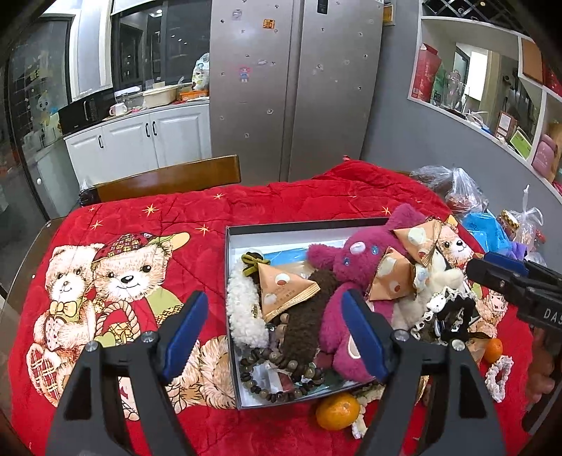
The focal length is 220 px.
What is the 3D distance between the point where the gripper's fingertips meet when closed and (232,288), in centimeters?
8.2

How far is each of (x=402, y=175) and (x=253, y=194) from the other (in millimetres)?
412

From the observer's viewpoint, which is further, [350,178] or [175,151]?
[175,151]

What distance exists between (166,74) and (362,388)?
2.139 meters

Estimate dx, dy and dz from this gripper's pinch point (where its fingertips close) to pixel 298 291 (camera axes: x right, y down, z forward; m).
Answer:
(0.020, 0.016, 0.056)

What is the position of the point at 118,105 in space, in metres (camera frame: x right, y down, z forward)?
(-1.197, -0.982, 1.091)

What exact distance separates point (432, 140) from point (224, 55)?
1032mm

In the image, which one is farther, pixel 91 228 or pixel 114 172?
pixel 114 172

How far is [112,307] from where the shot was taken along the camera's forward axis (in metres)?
0.205

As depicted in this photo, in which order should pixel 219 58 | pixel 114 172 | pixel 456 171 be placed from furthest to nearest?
pixel 114 172
pixel 219 58
pixel 456 171

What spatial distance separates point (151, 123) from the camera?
3.910ft

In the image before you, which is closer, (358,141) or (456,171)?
(456,171)

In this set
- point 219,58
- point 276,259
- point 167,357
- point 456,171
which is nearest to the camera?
point 167,357

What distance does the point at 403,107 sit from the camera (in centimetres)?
82.6

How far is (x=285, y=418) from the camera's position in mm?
145

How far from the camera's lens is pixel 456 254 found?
11.61 inches

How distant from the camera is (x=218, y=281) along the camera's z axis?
25.5 cm

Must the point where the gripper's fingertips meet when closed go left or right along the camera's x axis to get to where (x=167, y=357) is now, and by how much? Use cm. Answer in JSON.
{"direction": "left", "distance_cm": 4.0}

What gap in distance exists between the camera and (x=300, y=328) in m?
0.168

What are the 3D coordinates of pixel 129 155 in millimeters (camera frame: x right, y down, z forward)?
(-1120, -604, 1295)

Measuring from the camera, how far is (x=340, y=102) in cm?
98.0

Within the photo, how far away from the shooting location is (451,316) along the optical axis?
0.164 meters

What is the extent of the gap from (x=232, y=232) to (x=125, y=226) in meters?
0.208

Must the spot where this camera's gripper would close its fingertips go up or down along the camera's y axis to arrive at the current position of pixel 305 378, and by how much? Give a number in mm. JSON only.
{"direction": "down", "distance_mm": 90}

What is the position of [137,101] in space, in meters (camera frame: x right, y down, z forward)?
(-1.114, -1.076, 1.229)

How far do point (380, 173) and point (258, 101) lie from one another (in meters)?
0.779

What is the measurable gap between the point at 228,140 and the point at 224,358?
1.090m
